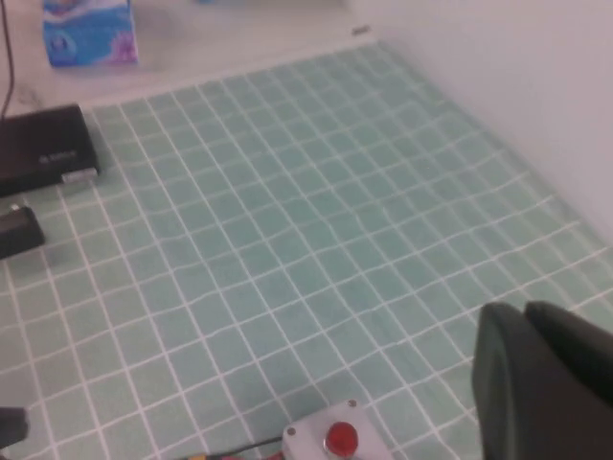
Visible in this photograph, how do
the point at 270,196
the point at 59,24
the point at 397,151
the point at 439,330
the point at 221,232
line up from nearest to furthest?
1. the point at 439,330
2. the point at 221,232
3. the point at 270,196
4. the point at 397,151
5. the point at 59,24

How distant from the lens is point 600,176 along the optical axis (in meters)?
0.728

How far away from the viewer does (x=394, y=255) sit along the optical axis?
2.305 feet

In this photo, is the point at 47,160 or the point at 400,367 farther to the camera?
the point at 47,160

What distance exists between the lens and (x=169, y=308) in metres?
0.631

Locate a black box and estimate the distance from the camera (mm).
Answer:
(43, 149), 750 mm

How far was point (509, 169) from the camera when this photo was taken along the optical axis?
2.706 feet

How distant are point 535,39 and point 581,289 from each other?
328mm

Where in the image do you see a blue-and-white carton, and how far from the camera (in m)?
(89,29), 0.923 m

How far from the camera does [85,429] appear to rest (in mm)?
536

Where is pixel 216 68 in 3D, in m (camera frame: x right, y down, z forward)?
(-0.136, -0.280, 0.968)

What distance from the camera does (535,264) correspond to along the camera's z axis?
2.316 ft

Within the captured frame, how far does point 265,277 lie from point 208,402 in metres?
0.163

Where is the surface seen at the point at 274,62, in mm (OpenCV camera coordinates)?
(-42, -297, 990)

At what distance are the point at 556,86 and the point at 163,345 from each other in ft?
1.901

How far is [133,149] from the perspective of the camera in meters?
0.808

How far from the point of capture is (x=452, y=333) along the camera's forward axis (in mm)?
633

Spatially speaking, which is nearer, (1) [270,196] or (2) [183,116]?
(1) [270,196]

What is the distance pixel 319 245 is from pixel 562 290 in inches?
11.36
